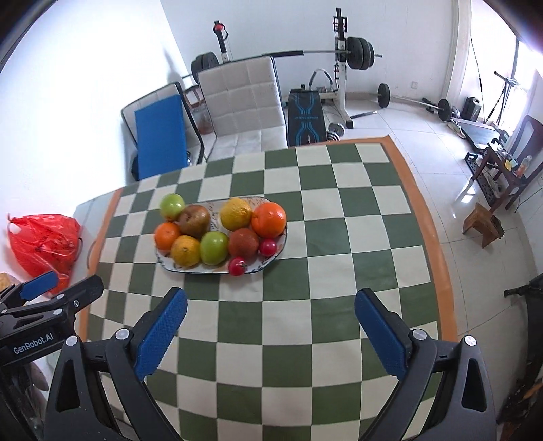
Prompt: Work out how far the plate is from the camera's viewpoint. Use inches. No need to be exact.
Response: about 14 inches

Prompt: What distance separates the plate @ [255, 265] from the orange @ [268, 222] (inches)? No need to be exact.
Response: about 3 inches

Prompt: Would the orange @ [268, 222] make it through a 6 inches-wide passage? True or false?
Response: true

